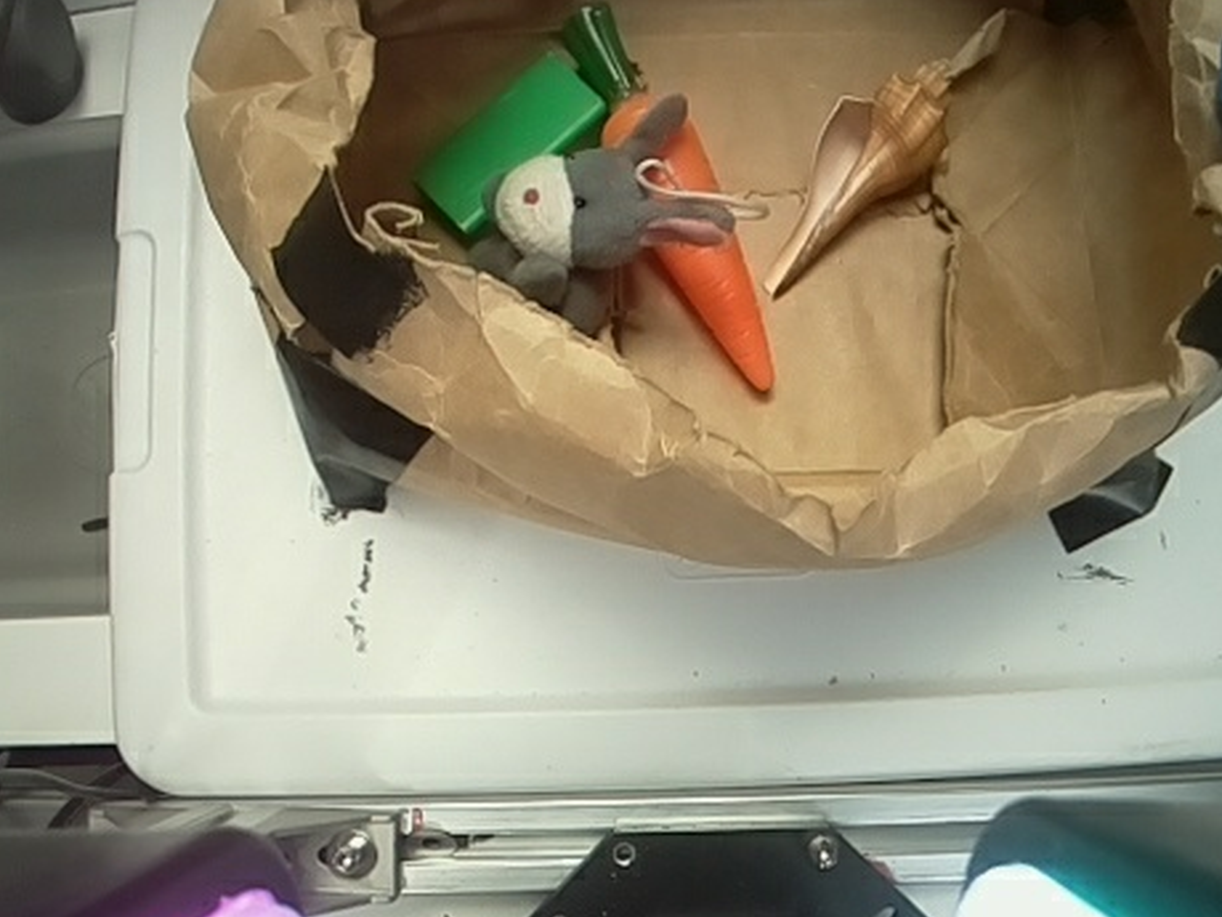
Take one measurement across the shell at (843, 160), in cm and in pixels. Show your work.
True span ~ 2.9 cm
Edges: (821, 133), (878, 202)
Span in pixels = sqrt((878 - 821)**2 + (202 - 133)**2) = 89 px
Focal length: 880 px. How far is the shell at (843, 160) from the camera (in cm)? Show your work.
Depth = focal length * true span / span in pixels = 880 * 2.9 / 89 = 28.7 cm
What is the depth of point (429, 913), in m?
0.283
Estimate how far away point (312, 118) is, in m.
0.185
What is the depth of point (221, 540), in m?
0.290
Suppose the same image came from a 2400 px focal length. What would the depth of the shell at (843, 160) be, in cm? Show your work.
Depth = focal length * true span / span in pixels = 2400 * 2.9 / 89 = 78.2 cm
